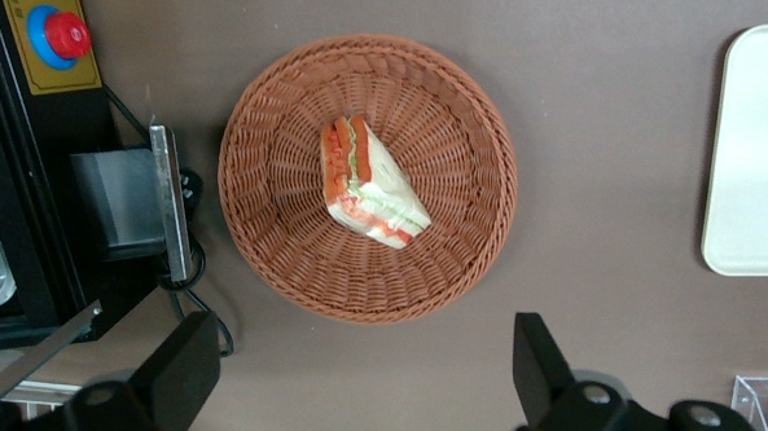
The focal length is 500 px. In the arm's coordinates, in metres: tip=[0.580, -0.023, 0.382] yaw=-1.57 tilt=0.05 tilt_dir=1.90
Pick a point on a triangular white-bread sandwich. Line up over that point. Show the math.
Triangular white-bread sandwich: at (372, 183)
Spot straight below the gripper: (409, 145)
Gap right in the image ≈ -0.026 m
Gap up in the image ≈ -0.013 m
Image right, in the arm's axes = (cos(yaw), sin(yaw)) = (cos(-1.57), sin(-1.57)) = (0.001, -1.000)
Image up, in the arm's axes = (-sin(yaw), cos(yaw)) = (1.000, 0.001)
Move = gap right * image right + gap up * image up = -0.026 * (0.001, -1.000) + (-0.013) * (1.000, 0.001) = (-0.013, 0.026) m
Target = tip + move = (0.580, -0.023) + (-0.013, 0.026) = (0.567, 0.003) m
Length of the move = sqrt((-0.013)^2 + 0.026^2) = 0.029 m
Lined up to begin with (within 0.02 m)? 0.029 >= 0.02, so no
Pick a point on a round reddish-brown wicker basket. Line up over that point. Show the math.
Round reddish-brown wicker basket: at (288, 215)
Spot straight below the gripper: (409, 145)
Gap right in the image ≈ -0.133 m
Gap up in the image ≈ -0.078 m
Image right, in the arm's axes = (cos(yaw), sin(yaw)) = (cos(-1.57), sin(-1.57)) = (0.001, -1.000)
Image up, in the arm's axes = (-sin(yaw), cos(yaw)) = (1.000, 0.001)
Move = gap right * image right + gap up * image up = -0.133 * (0.001, -1.000) + (-0.078) * (1.000, 0.001) = (-0.078, 0.133) m
Target = tip + move = (0.580, -0.023) + (-0.078, 0.133) = (0.502, 0.110) m
Length of the move = sqrt((-0.078)^2 + 0.133^2) = 0.154 m
Lined up to begin with (within 0.02 m)? 0.154 >= 0.02, so no
